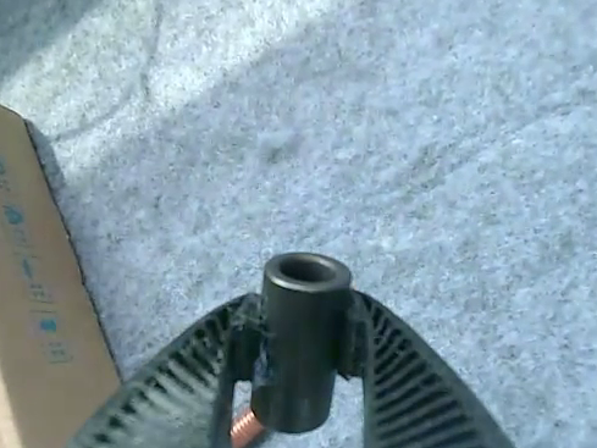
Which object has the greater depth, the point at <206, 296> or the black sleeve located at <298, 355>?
point at <206, 296>
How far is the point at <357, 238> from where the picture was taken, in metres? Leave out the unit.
0.187
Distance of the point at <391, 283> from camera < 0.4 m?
yes
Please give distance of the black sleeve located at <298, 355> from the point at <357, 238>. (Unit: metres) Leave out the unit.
0.083
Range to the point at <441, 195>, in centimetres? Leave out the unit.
17.9
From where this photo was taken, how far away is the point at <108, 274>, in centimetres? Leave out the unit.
22.0
